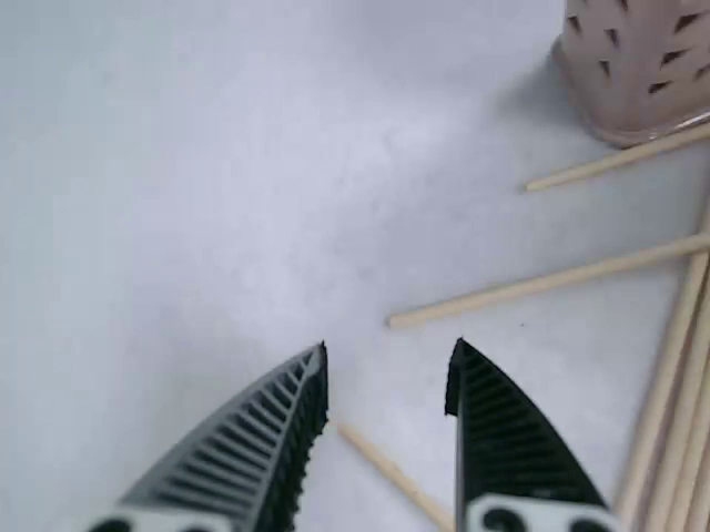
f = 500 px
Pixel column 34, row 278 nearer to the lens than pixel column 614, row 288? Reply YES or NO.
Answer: NO.
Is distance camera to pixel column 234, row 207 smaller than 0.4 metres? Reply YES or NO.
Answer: YES.
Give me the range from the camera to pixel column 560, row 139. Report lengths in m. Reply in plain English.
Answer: About 0.204 metres from the camera.
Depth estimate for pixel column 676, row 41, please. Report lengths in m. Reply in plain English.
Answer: The depth is 0.149 metres.
